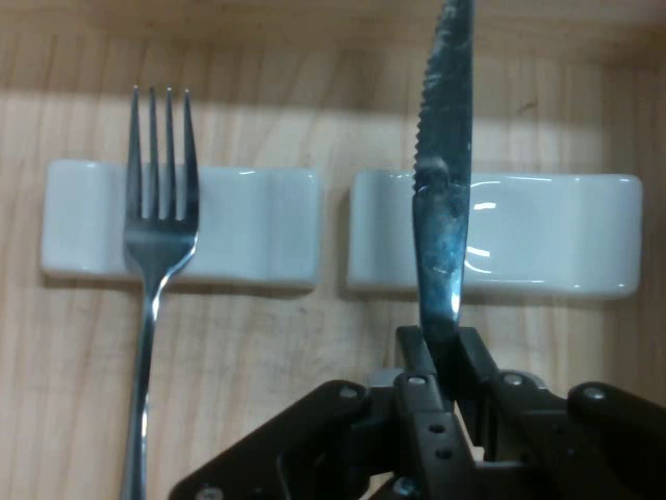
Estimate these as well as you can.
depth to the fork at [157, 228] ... 235 millimeters
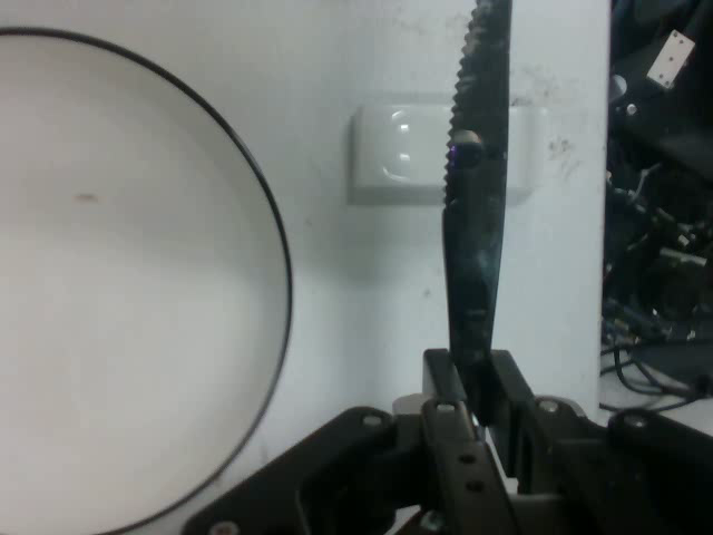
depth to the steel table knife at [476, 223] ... 167 millimeters
